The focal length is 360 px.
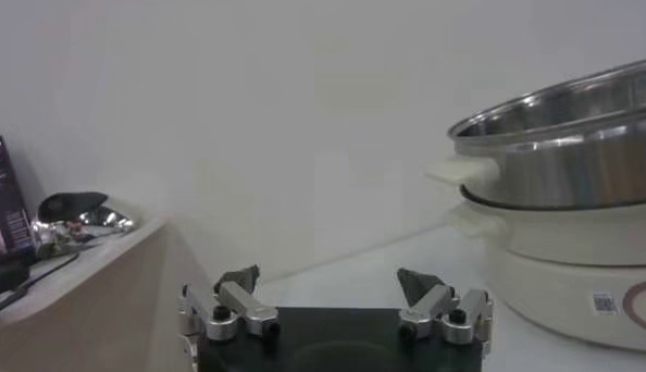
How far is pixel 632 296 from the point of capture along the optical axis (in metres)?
0.304

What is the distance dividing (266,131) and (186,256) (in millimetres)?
318

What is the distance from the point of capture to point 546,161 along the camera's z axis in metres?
0.306

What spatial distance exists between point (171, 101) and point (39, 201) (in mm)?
361

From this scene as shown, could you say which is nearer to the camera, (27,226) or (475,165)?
(475,165)

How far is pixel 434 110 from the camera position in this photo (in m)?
0.691

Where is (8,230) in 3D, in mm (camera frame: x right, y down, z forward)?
(-641, 90, 707)

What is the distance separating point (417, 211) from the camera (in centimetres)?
72.7

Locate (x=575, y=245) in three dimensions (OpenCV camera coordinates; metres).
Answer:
(0.224, 0.052, 0.318)

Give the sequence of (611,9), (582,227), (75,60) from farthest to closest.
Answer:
(75,60) > (611,9) > (582,227)

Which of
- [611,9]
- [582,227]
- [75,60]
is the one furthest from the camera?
[75,60]

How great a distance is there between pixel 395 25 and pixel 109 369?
3.163 feet

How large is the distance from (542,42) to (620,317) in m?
0.522

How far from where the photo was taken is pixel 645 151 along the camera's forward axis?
26.6 centimetres

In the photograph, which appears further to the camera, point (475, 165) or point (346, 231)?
point (346, 231)

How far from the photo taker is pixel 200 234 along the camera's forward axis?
74.3 cm

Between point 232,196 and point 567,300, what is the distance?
1.886 feet

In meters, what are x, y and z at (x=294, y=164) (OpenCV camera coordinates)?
(-0.058, -0.042, 0.712)

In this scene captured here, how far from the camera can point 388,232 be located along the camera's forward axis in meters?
0.735

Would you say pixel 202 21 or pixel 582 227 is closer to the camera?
pixel 582 227

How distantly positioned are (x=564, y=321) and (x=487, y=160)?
0.579ft

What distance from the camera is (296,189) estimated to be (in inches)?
28.42

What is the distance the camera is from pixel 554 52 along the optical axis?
652mm
